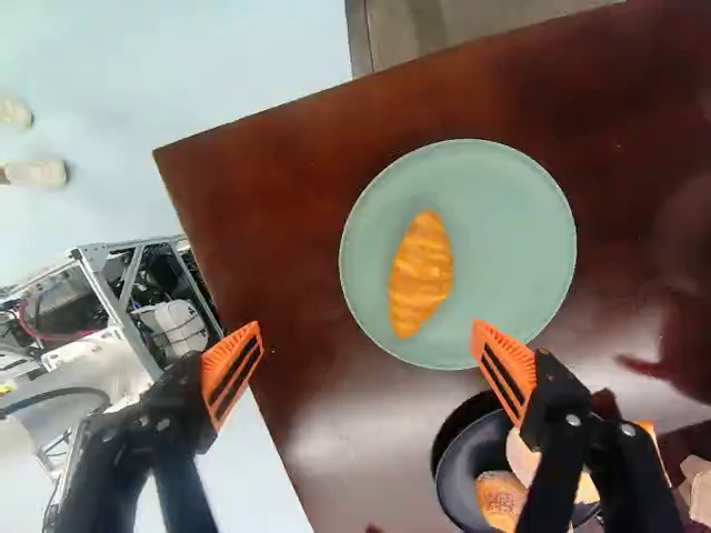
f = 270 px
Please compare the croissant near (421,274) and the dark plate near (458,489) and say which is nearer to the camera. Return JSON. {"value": "croissant"}
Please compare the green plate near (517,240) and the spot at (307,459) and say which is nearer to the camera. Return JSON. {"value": "green plate near (517,240)"}
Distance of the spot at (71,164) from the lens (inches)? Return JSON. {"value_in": 40.0}
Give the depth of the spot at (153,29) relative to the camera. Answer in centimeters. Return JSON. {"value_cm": 88.3}
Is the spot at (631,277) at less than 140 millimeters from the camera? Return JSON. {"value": false}
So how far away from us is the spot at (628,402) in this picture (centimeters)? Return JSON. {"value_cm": 34.4}
